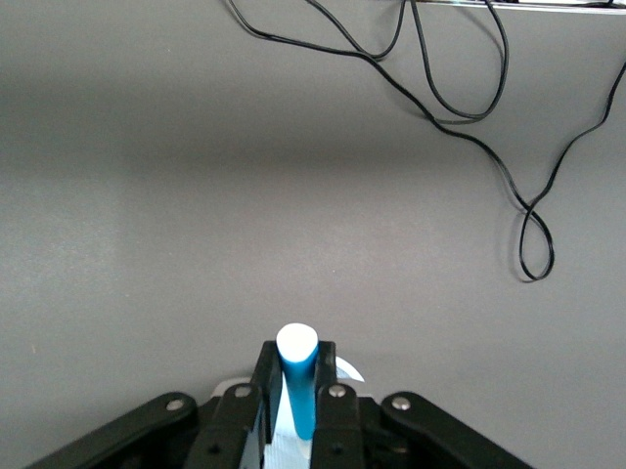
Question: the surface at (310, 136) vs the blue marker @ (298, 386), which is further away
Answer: The surface at (310, 136)

